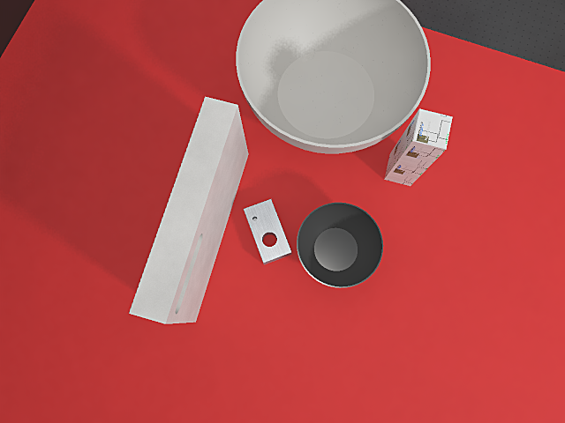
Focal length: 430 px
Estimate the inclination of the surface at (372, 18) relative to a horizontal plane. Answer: 66°
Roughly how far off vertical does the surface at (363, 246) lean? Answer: 42°
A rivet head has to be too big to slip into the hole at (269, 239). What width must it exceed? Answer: 2 centimetres
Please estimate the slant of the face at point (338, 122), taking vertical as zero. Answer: 90°
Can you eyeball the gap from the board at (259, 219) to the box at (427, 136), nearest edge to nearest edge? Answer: 14 centimetres
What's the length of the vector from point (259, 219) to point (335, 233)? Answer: 9 centimetres
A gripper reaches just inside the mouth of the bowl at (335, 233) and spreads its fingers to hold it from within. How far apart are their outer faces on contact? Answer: 9 centimetres
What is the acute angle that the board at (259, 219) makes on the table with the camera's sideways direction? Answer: 69°
